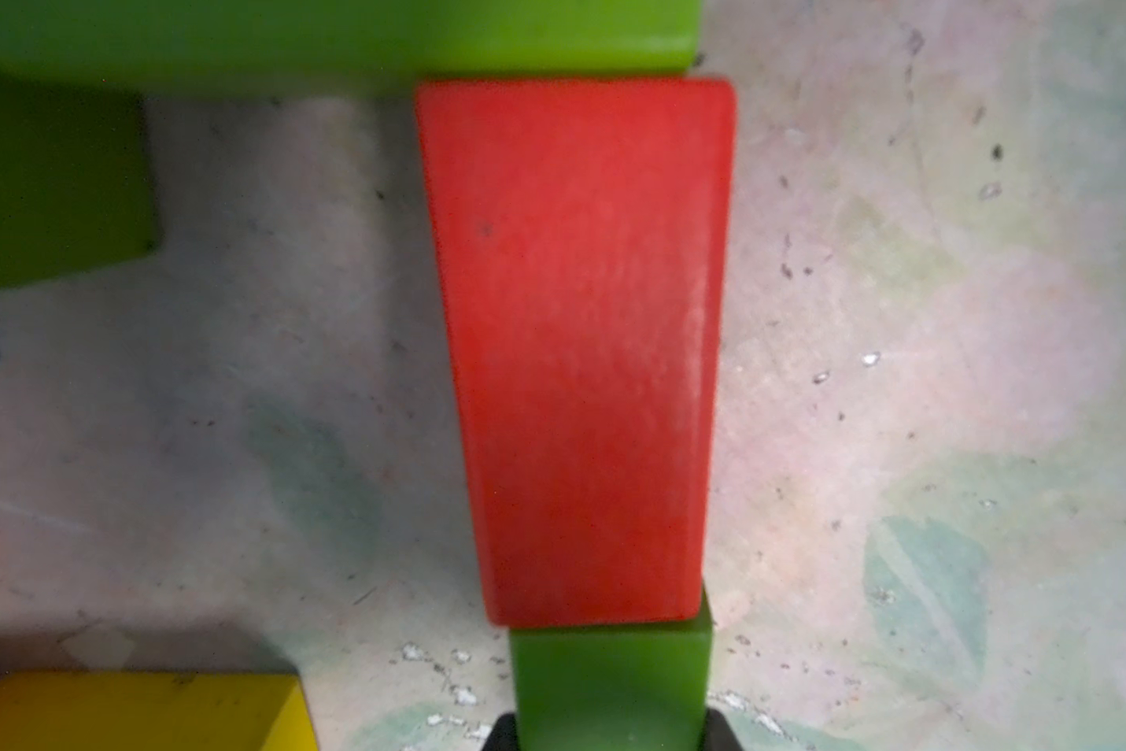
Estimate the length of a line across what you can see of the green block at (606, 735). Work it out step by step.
Real size ≈ 2.7 cm
Edge pixels: (520, 743), (702, 727)
Apparent size = √((702 - 520)² + (743 - 727)²) = 183 px
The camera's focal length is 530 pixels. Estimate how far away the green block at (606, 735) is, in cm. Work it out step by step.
Depth = focal length · real size / apparent size = 530 · 2.7 / 183 = 7.8 cm
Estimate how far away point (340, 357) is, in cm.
8.1
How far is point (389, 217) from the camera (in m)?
0.073
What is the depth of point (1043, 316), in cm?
8.5
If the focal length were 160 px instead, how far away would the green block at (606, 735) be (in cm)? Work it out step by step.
Depth = focal length · real size / apparent size = 160 · 2.7 / 183 = 2.4 cm
